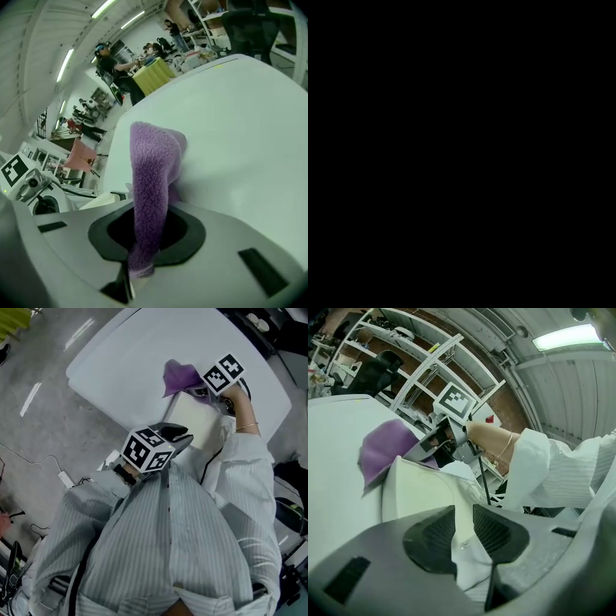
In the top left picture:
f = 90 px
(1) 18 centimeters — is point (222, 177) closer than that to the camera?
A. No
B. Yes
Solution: B
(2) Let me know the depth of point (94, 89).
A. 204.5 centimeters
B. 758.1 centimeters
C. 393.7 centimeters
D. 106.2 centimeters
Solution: C
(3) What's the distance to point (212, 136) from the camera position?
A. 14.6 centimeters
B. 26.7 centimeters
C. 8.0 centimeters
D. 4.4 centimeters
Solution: A
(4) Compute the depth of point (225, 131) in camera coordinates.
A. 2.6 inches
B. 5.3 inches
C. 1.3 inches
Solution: B
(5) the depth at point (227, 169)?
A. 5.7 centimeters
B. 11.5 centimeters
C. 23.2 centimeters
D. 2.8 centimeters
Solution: B
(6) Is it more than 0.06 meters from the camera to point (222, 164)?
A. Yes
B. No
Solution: A
